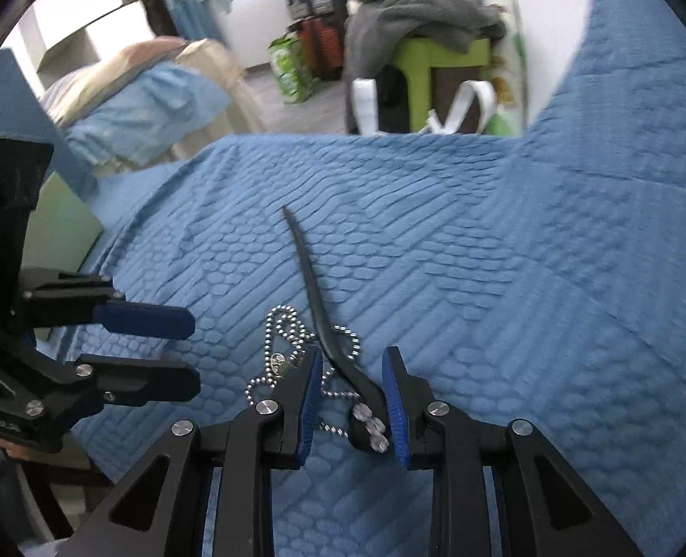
1. What's the distance to the point at (262, 56) from the camera position?
A: 88.5 centimetres
B: 44.9 centimetres
C: 174.5 centimetres
C
2. What is the direct line distance between the point at (400, 256) and the point at (138, 295)?
A: 20.7 centimetres
B: 13.8 centimetres
A
3. Distance of the point at (415, 310) from the lens?
A: 15.2 centimetres
B: 4.0 centimetres
C: 7.8 centimetres
A
